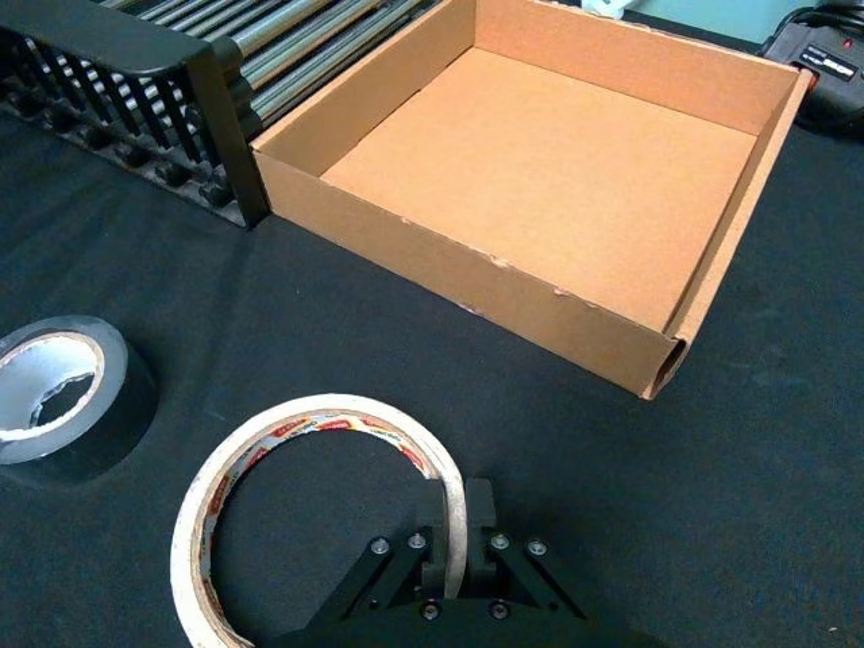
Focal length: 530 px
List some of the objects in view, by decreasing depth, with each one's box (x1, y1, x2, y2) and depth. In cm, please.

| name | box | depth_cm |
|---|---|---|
| black power adapter | [760, 0, 864, 136] | 27.7 |
| cardboard box | [254, 0, 810, 398] | 27.5 |
| black tape roll | [0, 316, 158, 483] | 20.9 |

